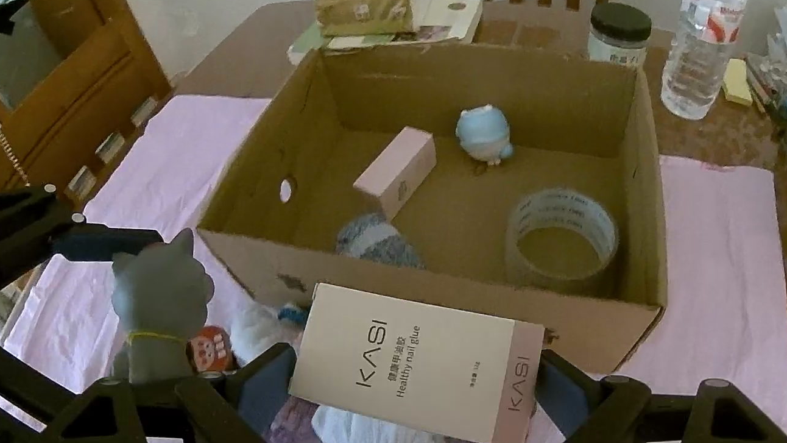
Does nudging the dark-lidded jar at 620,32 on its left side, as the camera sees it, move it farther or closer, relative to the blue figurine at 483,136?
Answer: Farther
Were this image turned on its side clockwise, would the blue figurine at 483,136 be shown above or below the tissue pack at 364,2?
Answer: Below
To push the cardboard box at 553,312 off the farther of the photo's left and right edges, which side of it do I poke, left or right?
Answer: Right
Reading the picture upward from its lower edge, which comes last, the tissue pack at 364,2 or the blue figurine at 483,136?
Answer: The tissue pack
